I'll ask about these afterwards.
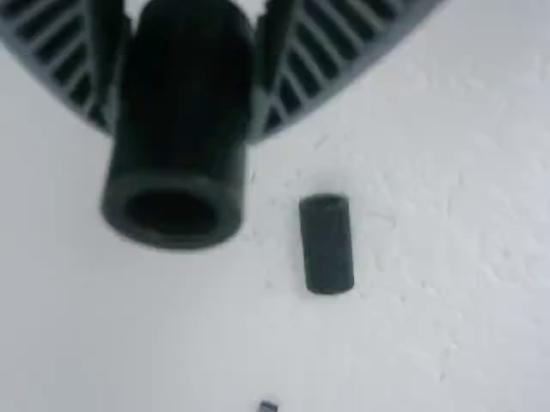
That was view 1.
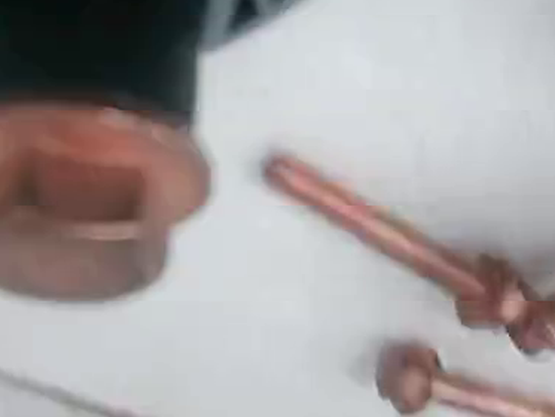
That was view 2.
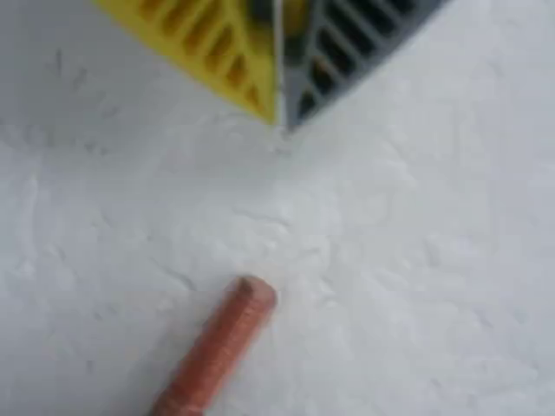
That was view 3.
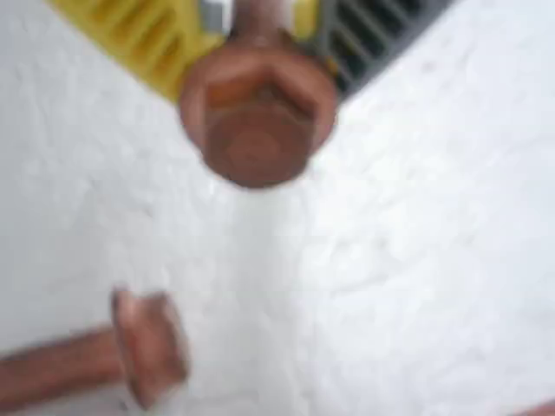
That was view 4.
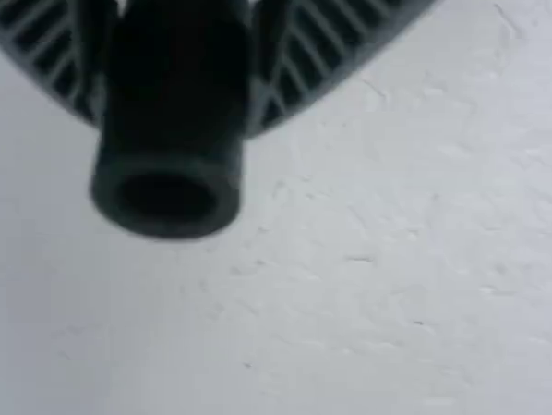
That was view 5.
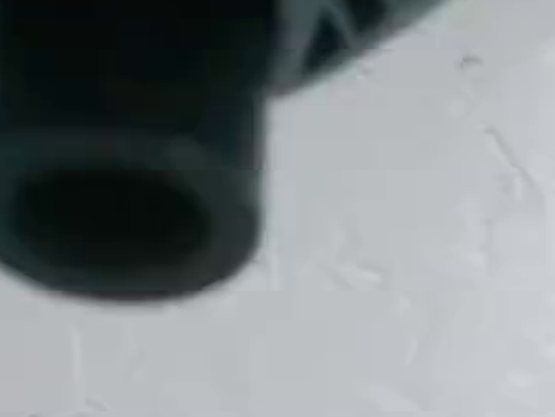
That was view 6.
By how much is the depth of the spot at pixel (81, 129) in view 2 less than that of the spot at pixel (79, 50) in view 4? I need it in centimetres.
5.2 centimetres.

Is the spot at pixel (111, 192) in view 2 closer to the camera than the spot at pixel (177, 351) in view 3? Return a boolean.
True

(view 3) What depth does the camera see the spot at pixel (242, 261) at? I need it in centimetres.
Roughly 14.8 centimetres.

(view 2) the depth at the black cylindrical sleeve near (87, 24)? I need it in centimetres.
Roughly 9.0 centimetres.

